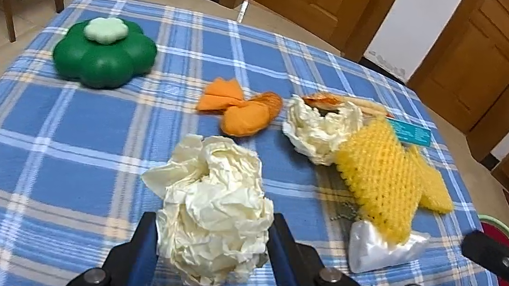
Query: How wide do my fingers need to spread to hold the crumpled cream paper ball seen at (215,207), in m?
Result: Measured across, the crumpled cream paper ball seen at (215,207) comes to 0.043 metres.
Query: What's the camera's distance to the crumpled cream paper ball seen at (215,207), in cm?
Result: The z-distance from the camera to the crumpled cream paper ball seen at (215,207) is 10.1 centimetres.
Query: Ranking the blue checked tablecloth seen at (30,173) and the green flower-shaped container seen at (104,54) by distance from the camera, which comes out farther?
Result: Measured from the camera, the farther of the blue checked tablecloth seen at (30,173) and the green flower-shaped container seen at (104,54) is the green flower-shaped container.
